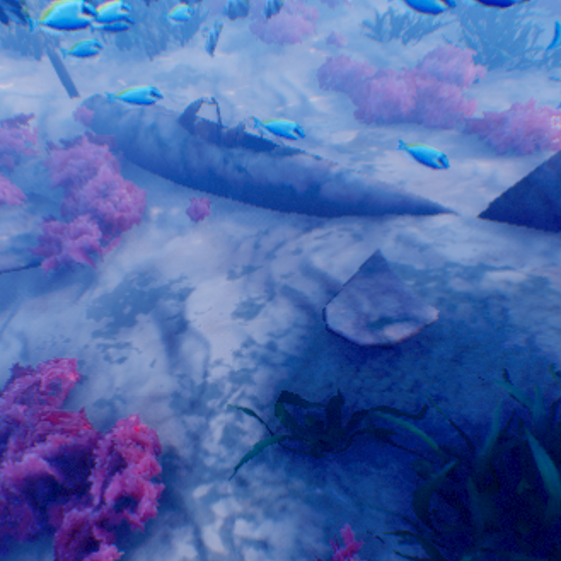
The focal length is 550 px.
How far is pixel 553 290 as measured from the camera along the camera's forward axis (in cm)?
542

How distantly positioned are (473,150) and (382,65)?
4872 mm

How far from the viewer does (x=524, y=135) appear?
9.16 metres

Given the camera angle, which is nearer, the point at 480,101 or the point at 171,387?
the point at 171,387

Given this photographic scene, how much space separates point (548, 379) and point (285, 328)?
8.36 feet

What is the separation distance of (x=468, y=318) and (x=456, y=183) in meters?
3.16

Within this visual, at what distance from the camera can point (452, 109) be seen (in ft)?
34.8

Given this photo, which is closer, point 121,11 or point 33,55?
point 121,11

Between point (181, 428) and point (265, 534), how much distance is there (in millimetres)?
1434

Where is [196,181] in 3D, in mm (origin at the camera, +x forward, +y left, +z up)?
(9498, 1454, 1621)

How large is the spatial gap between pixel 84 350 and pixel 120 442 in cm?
241

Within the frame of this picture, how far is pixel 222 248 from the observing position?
7.85 meters

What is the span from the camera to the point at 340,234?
24.2 ft

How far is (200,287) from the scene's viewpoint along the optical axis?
23.3 ft

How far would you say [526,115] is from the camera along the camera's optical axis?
9108 millimetres

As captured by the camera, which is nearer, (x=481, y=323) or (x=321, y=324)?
(x=481, y=323)

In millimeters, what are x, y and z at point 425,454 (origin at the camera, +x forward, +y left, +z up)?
(4504, -1202, -1474)

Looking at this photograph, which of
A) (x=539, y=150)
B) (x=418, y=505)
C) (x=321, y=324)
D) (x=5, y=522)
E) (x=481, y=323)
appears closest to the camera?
(x=418, y=505)

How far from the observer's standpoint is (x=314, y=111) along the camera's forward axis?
39.3 feet

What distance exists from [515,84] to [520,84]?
106mm

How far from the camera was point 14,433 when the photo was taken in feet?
16.0

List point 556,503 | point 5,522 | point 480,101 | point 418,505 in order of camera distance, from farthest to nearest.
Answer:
point 480,101 > point 5,522 > point 418,505 > point 556,503

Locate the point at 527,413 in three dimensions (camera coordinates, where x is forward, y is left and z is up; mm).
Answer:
(4511, -2011, -1114)
